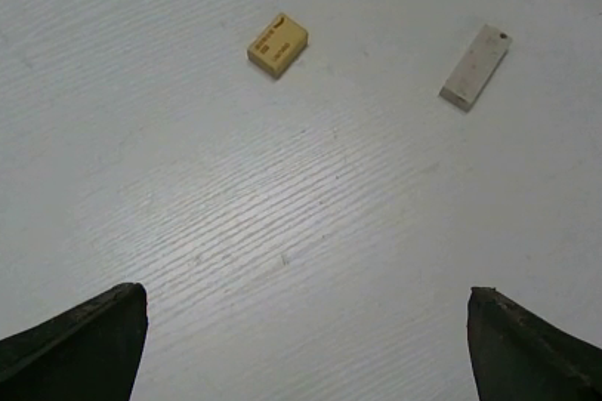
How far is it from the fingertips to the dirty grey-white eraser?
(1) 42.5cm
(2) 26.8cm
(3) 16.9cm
(2) 26.8cm
